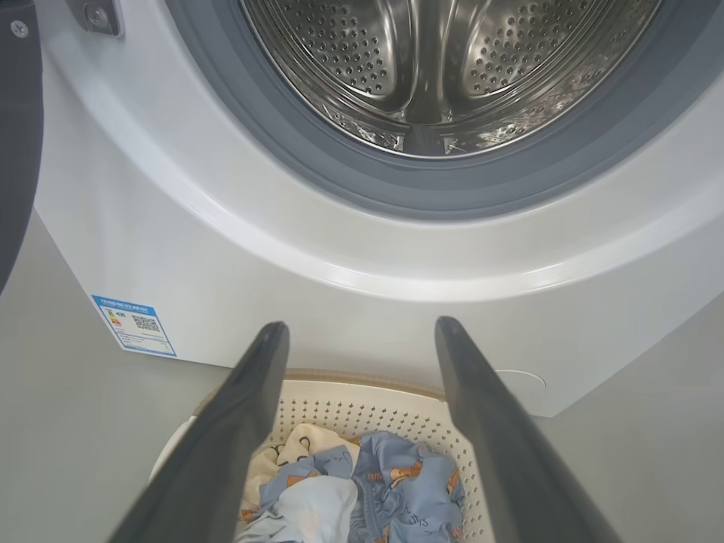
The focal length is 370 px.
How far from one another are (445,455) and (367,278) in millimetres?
211

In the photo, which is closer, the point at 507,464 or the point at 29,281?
the point at 507,464

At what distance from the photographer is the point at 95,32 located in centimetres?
19.7

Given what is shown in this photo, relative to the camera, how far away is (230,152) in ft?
0.868

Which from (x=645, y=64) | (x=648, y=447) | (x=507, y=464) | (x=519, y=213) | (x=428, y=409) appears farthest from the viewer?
(x=648, y=447)

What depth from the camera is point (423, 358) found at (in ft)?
1.361

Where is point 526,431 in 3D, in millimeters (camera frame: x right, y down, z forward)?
(33, 32, 74)

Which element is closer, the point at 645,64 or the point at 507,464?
the point at 507,464

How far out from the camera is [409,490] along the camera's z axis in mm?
357

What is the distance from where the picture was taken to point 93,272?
359 millimetres

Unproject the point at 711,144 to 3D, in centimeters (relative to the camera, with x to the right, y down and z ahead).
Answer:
(23.1, -8.4, 23.3)

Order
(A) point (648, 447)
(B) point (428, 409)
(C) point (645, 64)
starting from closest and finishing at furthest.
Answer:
(C) point (645, 64)
(B) point (428, 409)
(A) point (648, 447)

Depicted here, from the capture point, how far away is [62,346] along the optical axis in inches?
18.75

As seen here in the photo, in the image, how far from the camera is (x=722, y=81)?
20.6cm

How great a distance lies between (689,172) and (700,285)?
0.365 ft

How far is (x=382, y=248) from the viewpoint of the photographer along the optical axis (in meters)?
0.324

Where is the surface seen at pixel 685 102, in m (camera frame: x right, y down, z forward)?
(0.199, -0.104, 0.217)

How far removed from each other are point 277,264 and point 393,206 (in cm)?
11.1

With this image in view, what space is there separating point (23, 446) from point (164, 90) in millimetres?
418

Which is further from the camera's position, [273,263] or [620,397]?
[620,397]

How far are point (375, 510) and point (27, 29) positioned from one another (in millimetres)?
441

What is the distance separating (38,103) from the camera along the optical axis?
0.190 m

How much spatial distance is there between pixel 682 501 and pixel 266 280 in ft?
1.963
